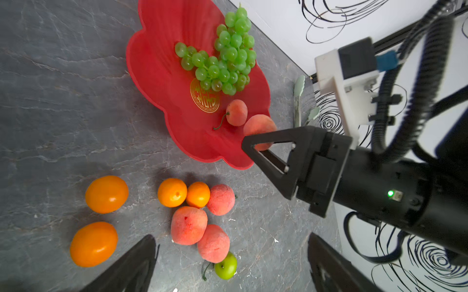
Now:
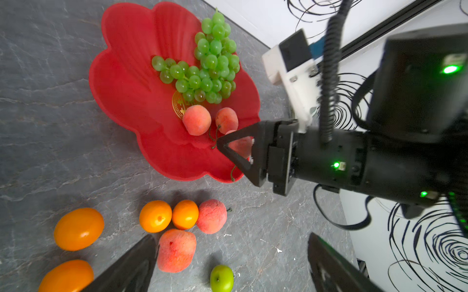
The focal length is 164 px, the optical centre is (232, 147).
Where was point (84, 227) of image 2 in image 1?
[112, 193]
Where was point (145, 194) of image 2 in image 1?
[162, 172]
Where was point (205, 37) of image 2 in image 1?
[227, 30]
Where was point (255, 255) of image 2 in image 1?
[255, 241]
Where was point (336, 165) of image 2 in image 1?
moved
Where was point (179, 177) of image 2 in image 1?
[198, 158]
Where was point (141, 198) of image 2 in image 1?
[158, 175]
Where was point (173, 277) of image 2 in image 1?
[183, 251]
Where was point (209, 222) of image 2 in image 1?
[219, 204]
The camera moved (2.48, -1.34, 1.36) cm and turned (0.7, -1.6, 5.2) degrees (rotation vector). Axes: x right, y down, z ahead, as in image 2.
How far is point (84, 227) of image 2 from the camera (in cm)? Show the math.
Match in image 1: (112, 193)
Lens distortion: small, but non-square pixels can throw off triangulation
Estimated depth ≈ 13.8 cm
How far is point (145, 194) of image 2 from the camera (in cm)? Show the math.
Match in image 1: (162, 172)
Lens distortion: small
With the camera's turn undone = (162, 172) rotated by (-0.7, 1.6, -5.2) degrees = (170, 180)
Parallax in x = 170 − 145 = 25 px
Pixels from centre = 170 − 232 = -62 px
Depth = (focal length × move right − pixels from centre × move ahead) / parallax = (164 × 2.48 − (-62) × 1.36) / 25 = (406.72 − (-84.32)) / 25 = 491.04 / 25 = 19.6 cm
